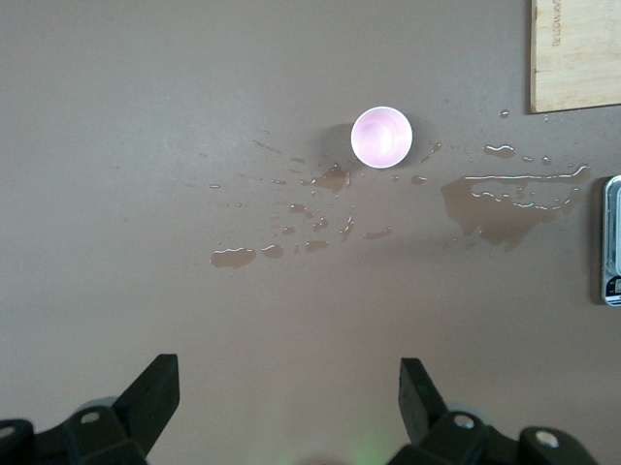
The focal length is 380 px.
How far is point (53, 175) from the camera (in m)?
0.580
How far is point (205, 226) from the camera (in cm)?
59.1
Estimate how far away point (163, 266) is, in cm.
60.8
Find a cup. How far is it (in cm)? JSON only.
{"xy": [380, 136], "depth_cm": 50.0}
